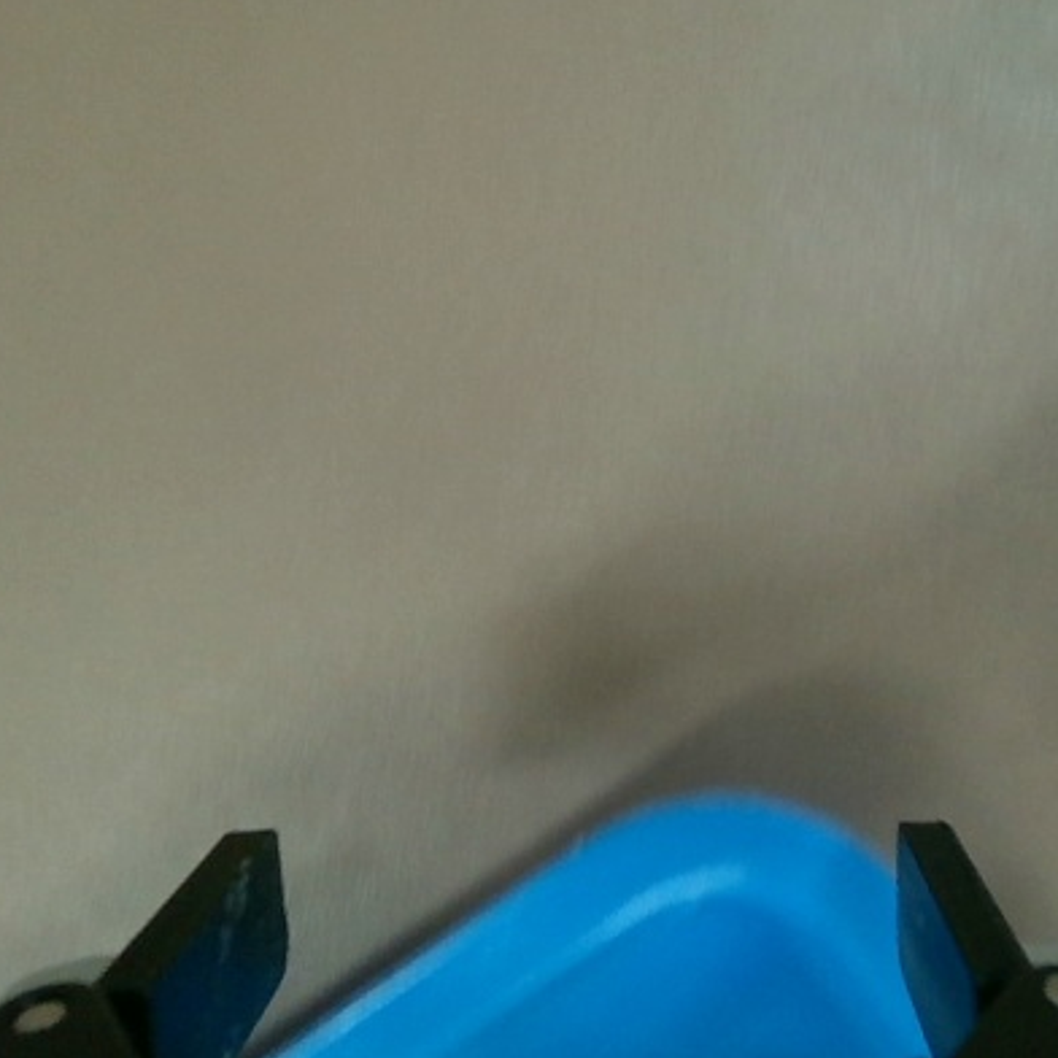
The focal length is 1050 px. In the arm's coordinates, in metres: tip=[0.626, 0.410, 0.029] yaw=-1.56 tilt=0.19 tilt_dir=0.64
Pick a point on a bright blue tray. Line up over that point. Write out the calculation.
Bright blue tray: pixel (703, 954)
Spot straight below the gripper: (590, 845)
Offset right in the image ≈ 0.016 m
Offset up in the image ≈ -0.029 m
Image right, in the arm's axes = (cos(yaw), sin(yaw)) = (cos(-1.56), sin(-1.56)) = (0.011, -1.000)
Image up, in the arm's axes = (-sin(yaw), cos(yaw)) = (1.000, 0.011)
Move = offset right * image right + offset up * image up = 0.016 * (0.011, -1.000) + (-0.029) * (1.000, 0.011) = (-0.029, -0.016) m
Goal = tip + move = (0.626, 0.410) + (-0.029, -0.016) = (0.597, 0.394) m
Distance to move = sqrt((-0.029)^2 + (-0.016)^2) = 0.033 m
Lined up already (within 0.02 m)? 0.033 >= 0.02, so no
